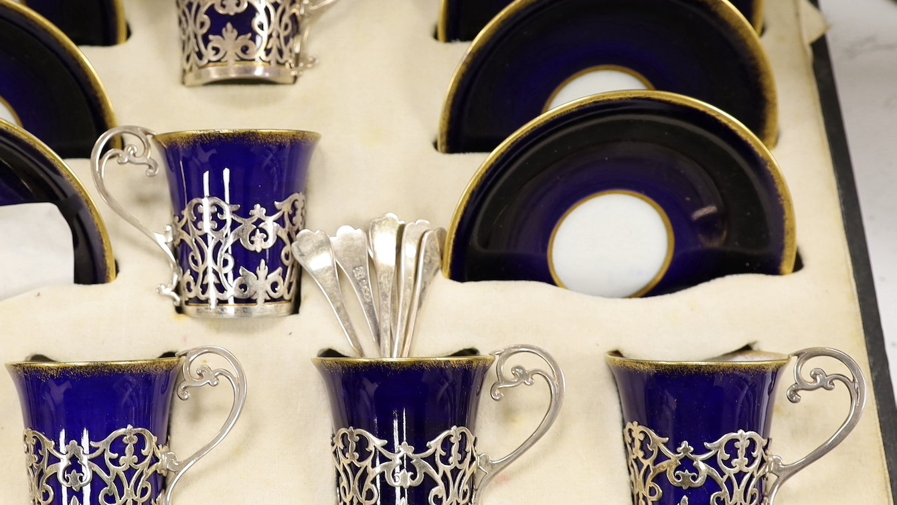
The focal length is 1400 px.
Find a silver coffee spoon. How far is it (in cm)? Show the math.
Position in the image: (385, 274)
Opposite edges: (385, 215), (387, 357)
Apparent size = sqrt((387 - 385)^2 + (357 - 215)^2) = 142 px
Actual size: about 4.5 cm
Depth = focal length * actual size / apparent size = 1400 * 4.5 / 142 = 44.4 cm
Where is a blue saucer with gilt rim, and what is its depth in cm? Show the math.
Position in the image: (625, 199)
Opposite edges: (454, 214), (787, 190)
Apparent size = sqrt((787 - 454)^2 + (214 - 190)^2) = 334 px
Actual size: about 10.8 cm
Depth = focal length * actual size / apparent size = 1400 * 10.8 / 334 = 45.3 cm
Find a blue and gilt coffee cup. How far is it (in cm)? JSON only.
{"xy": [716, 445], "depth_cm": 41.3}
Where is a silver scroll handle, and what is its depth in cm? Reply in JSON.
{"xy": [184, 394], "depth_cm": 43.4}
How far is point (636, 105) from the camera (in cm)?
44.3
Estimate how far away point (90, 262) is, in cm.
45.9
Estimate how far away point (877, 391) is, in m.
0.445
